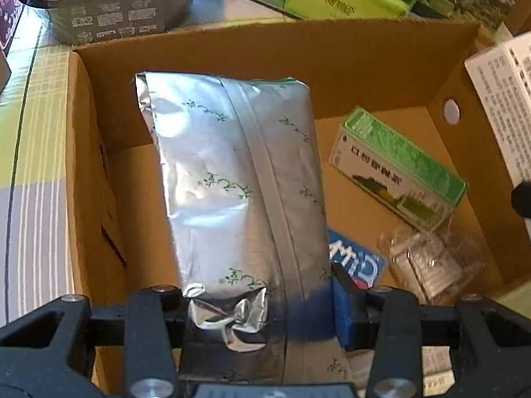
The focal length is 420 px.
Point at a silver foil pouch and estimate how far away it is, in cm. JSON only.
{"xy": [237, 146], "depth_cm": 12.8}
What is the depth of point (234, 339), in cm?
10.1
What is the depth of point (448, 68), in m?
0.37
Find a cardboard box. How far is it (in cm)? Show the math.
Position in the image: (379, 159)
Endpoints: (340, 130), (451, 212)
Apparent size = sqrt((451 - 340)^2 + (212 - 130)^2) = 138 px
Real size: about 11.2 cm
Depth = focal length * real size / apparent size = 420 * 11.2 / 138 = 34.1 cm
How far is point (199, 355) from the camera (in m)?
0.10
